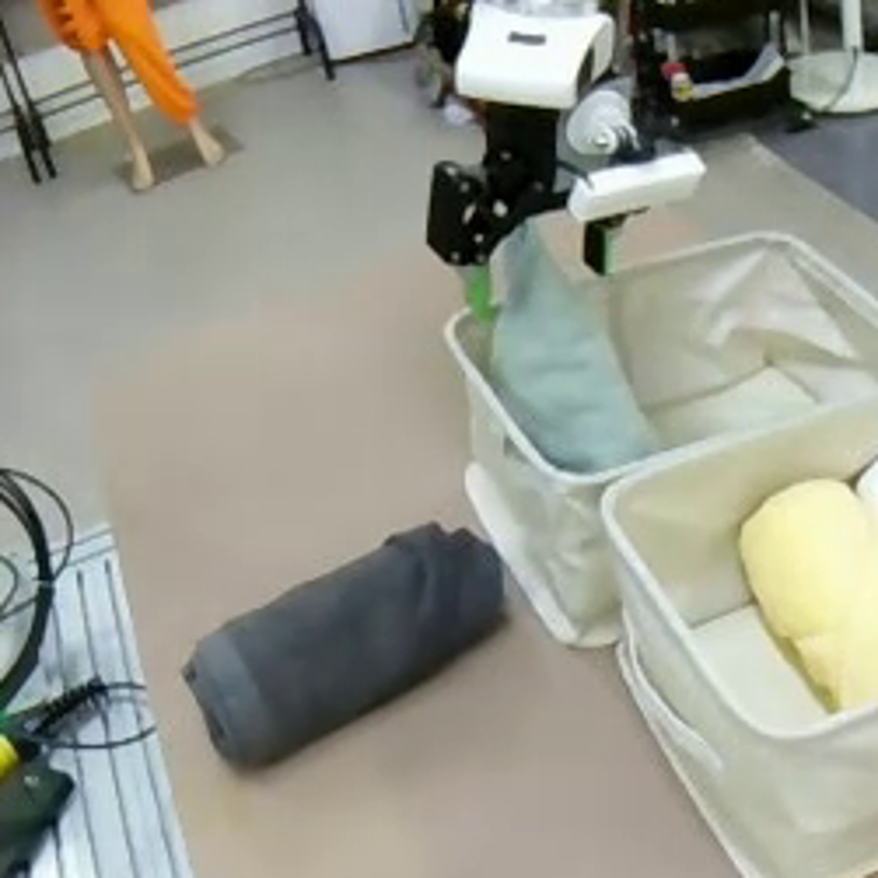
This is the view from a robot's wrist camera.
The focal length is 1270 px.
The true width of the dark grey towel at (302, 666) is 84 millimeters.
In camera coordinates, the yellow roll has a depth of 704 millimeters.
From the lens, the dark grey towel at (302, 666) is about 749 millimeters away.
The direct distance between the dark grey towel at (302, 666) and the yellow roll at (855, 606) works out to 326 millimeters.
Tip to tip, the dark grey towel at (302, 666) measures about 210 millimeters.
